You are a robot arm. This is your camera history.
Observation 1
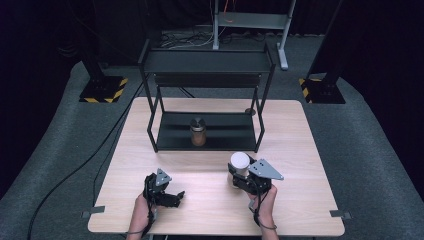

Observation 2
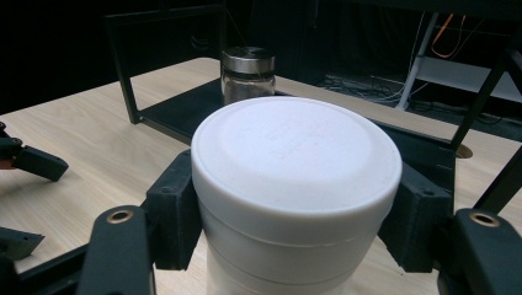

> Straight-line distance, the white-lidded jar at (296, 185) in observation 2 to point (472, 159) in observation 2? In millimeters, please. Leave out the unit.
403
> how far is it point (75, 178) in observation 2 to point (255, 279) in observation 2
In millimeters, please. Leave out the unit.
284
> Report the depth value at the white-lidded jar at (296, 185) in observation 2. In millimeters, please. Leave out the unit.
58
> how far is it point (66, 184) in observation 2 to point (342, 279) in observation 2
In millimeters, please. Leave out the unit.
297
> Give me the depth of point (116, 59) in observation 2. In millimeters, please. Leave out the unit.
321
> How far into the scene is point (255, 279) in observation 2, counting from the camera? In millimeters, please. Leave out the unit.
66
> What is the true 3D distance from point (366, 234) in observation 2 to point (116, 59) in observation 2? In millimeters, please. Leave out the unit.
351
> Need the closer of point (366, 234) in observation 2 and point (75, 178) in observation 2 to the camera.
point (366, 234) in observation 2
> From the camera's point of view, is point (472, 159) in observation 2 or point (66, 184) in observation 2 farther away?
point (472, 159) in observation 2
